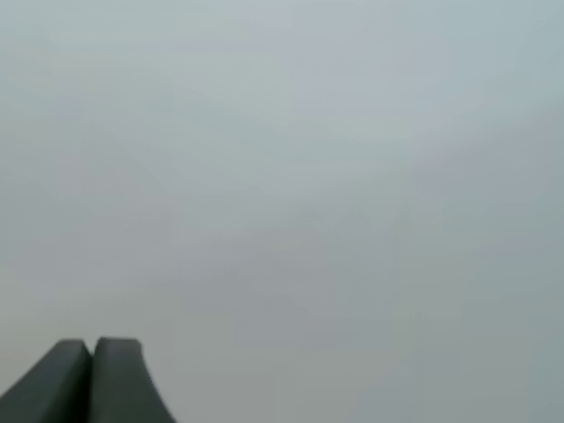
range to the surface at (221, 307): 47.7 centimeters.
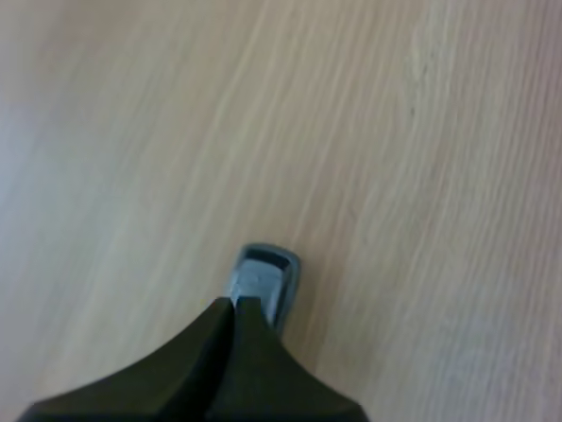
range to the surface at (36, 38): 19.0 centimeters.
